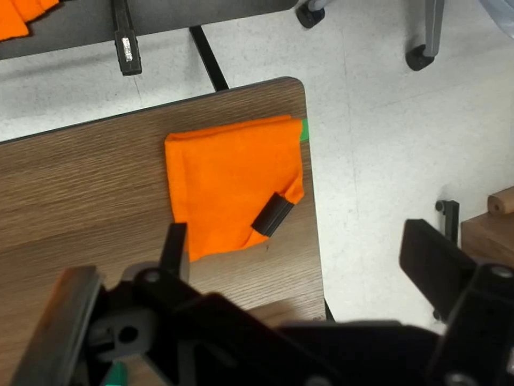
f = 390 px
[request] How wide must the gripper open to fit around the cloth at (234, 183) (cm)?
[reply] about 15.5 centimeters
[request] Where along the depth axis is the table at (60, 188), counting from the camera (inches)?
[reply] about 16.1 inches
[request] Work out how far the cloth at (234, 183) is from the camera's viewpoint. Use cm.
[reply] about 44.5 centimeters
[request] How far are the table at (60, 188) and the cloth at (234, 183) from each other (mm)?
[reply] about 185 millimeters
